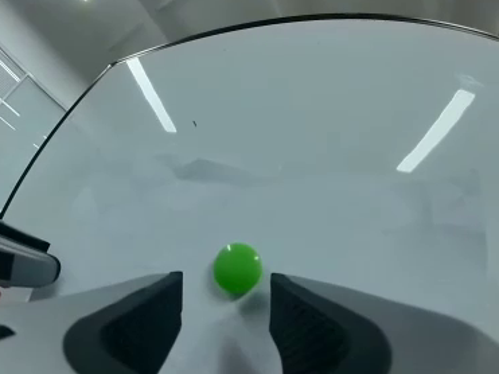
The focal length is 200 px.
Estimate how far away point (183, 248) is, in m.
0.136
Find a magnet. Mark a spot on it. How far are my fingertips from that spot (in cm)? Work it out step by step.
Where the fingertips would meet: pixel (209, 269), depth ≈ 10.7 cm
Magnet: pixel (237, 269), depth ≈ 11.0 cm
Forward = object depth − fingertip depth = 11.0 − 10.7 = 0.3 cm
Right of the fingertips ≈ 1.6 cm
Down from the fingertips ≈ 0.2 cm
Distance = √(forward² + right² + down²) = √(0.3² + 1.6² + 0.2²) = 1.6 cm
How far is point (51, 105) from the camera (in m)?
2.232
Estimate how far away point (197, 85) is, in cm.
26.0
